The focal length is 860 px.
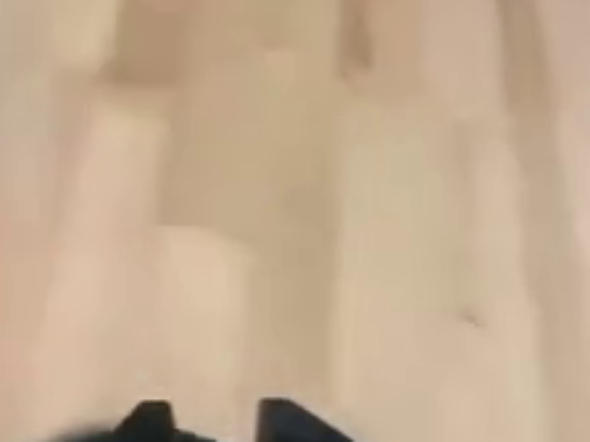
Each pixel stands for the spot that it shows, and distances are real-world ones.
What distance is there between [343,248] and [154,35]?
0.679 feet

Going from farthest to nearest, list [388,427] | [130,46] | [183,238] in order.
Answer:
[130,46] → [183,238] → [388,427]

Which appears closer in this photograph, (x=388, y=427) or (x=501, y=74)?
(x=388, y=427)

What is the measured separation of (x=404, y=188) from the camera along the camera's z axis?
51.0 centimetres

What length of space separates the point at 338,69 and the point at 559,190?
0.494 ft

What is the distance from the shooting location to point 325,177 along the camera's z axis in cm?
50.9

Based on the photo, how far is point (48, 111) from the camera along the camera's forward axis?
0.524 meters

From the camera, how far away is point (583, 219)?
50.6 centimetres

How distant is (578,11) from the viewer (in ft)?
2.023

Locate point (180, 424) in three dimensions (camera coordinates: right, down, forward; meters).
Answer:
(-0.054, 0.096, 0.396)

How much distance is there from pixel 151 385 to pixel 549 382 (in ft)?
0.633

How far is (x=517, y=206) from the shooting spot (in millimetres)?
509

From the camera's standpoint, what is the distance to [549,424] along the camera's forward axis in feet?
1.395

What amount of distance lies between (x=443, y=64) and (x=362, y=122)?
7.4cm

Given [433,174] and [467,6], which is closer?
[433,174]

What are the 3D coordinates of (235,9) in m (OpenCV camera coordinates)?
(-0.043, -0.142, 0.594)

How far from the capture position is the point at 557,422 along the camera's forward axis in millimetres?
427

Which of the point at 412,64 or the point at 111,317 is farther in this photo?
the point at 412,64

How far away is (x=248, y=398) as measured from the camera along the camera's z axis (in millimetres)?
412

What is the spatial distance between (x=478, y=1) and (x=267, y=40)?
14.4cm

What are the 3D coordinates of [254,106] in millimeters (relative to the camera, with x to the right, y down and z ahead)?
(-27, -70, 540)

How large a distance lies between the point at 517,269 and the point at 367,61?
0.563 ft

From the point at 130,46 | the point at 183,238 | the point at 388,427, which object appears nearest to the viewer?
the point at 388,427
